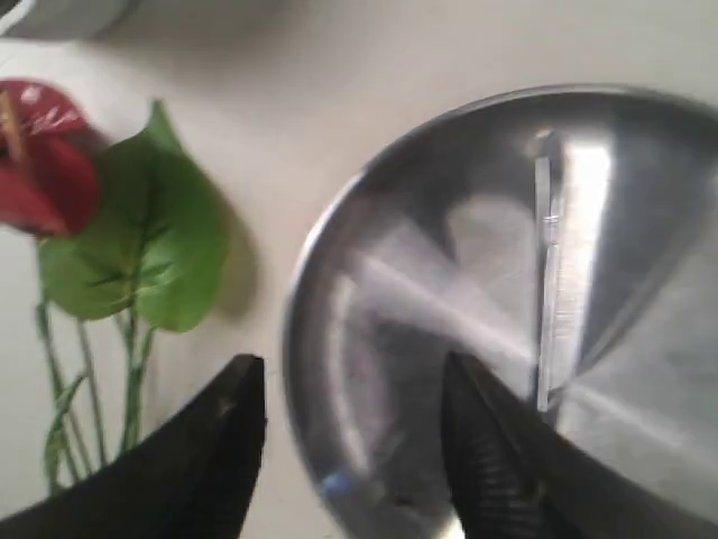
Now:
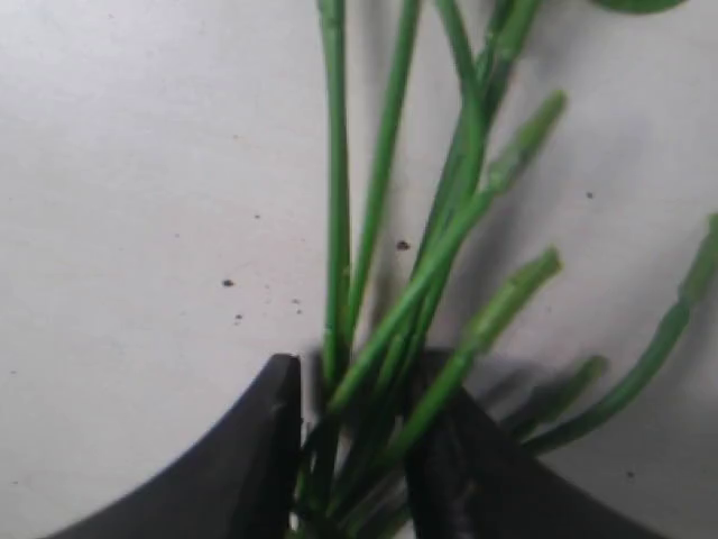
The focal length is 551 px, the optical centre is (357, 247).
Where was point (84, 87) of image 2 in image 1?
[25, 372]
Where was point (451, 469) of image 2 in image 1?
on the gripper
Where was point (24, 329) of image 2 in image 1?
out of view
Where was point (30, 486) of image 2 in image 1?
out of view
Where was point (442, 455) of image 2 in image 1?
on the gripper
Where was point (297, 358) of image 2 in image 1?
on the gripper
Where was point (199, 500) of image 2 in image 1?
on the gripper
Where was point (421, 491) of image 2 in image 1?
on the gripper
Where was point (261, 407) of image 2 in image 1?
on the gripper
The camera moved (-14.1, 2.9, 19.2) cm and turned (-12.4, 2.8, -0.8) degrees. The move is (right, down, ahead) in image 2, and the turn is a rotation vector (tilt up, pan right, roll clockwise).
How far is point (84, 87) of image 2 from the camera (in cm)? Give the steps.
Match in image 1: (25, 372)
Lens distortion: small
Corrected for the turn = (25, 372) rotated by (12.4, -2.8, 0.8) degrees = (-5, 248)
Parallax in y = 248 - 87 = 161 px
Pixels from centre = 248 - 247 = 1 px
Depth = (focal length * move down - pixels from centre * move ahead) / parallax = (551 * 2.9 - 1 * 19.2) / 161 = (1597.9 - 19.2) / 161 = 1578.7 / 161 = 9.8 cm
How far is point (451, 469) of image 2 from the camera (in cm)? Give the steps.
Match in image 1: it moves with the camera, so can't triangulate
Depth by eye: about 7.7 cm
